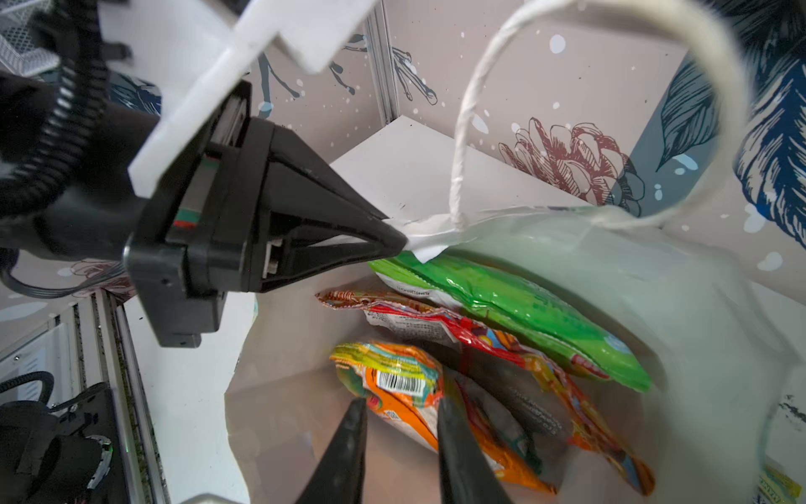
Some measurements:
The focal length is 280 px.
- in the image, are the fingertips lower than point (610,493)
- no
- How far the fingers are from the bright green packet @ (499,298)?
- 99 mm
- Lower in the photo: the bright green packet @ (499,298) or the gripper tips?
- the gripper tips
